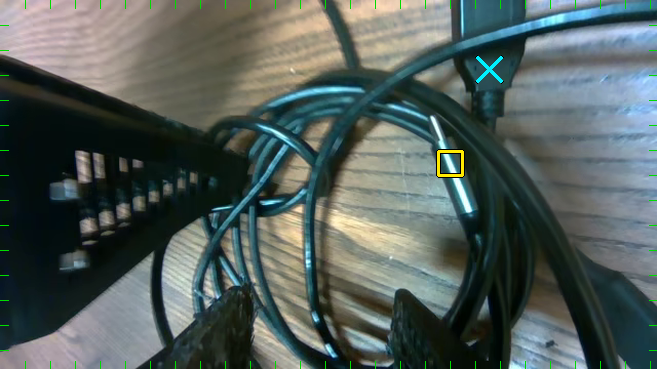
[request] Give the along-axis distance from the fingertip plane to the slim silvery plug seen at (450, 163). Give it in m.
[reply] 0.021 metres
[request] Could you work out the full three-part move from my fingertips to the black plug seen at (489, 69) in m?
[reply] 0.044 metres right, then 0.062 metres up, then 0.022 metres forward
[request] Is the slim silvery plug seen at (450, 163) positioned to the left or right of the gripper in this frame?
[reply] right
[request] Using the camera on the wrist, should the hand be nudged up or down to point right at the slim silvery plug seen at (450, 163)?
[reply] up
